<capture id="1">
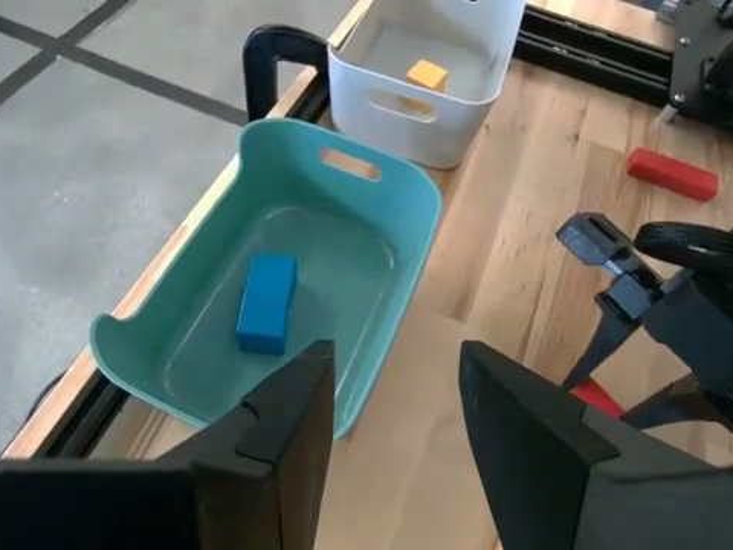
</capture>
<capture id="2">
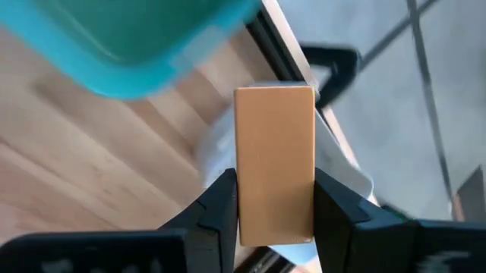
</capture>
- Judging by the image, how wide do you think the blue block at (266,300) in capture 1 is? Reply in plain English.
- 0.031 meters wide.
